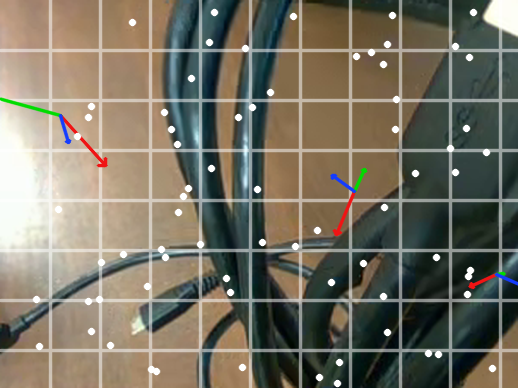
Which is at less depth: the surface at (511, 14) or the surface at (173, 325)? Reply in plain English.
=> It's the surface at (511, 14).
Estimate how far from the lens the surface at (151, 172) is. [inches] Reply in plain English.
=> Maybe 21.3 inches.
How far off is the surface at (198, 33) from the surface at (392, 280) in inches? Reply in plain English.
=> Roughly 2.0 inches in a straight line.
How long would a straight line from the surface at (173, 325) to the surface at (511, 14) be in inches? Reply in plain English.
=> My estimate is 16.2 inches.
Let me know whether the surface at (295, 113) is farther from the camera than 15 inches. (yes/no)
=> Yes.
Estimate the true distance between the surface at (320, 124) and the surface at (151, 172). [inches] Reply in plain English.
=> Approximately 7.0 inches.
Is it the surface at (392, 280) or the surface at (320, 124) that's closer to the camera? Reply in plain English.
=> Pretty sure it's the surface at (392, 280).
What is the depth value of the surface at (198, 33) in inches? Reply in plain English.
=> The camera is 3.7 inches from the surface at (198, 33).
